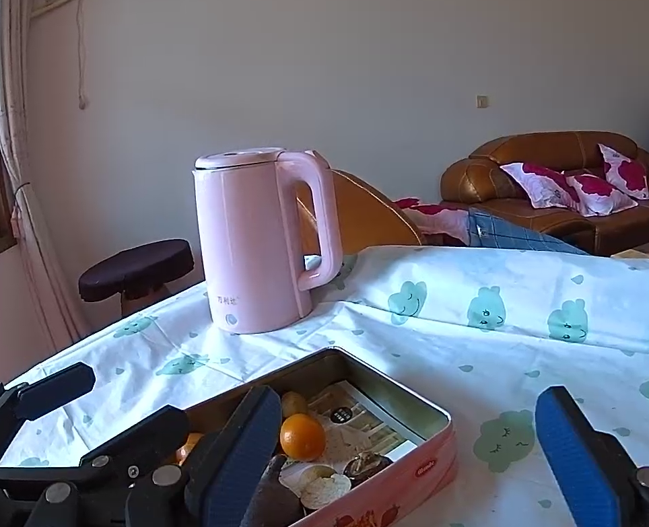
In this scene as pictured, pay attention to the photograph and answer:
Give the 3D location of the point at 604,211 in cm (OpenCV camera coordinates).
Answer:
(162.7, -32.9, 201.5)

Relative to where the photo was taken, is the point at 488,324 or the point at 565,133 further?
the point at 565,133

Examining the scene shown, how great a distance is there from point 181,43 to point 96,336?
2106 millimetres

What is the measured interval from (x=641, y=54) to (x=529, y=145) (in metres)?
2.136

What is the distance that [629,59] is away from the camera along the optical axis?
109.58 inches

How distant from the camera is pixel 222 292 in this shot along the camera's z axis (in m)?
0.512

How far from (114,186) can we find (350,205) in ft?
5.100

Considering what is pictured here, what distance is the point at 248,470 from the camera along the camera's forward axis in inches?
3.81

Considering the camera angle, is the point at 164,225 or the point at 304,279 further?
the point at 164,225

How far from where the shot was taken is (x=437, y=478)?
22.9 cm

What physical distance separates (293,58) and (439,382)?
2.305 metres

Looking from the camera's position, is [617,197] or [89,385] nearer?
[89,385]

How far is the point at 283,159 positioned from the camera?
0.472 meters

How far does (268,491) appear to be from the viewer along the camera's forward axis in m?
0.209

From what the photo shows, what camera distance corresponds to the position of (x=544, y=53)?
258.2cm

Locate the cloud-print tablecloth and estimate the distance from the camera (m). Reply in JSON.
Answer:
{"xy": [637, 356], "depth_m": 0.298}

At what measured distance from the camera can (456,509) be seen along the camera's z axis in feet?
0.702

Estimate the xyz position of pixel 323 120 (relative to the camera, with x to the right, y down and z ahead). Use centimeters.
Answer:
(-2.8, -83.9, 234.9)
